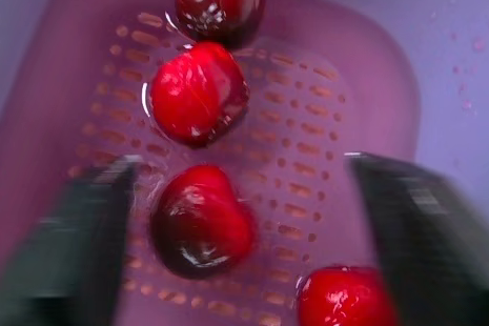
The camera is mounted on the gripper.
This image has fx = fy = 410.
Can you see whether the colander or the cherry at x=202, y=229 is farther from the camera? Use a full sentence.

Of the colander and the cherry at x=202, y=229, the one farther from the camera is the colander.

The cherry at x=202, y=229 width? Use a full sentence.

To fit around the cherry at x=202, y=229, the fingers should spread 2.9 cm.

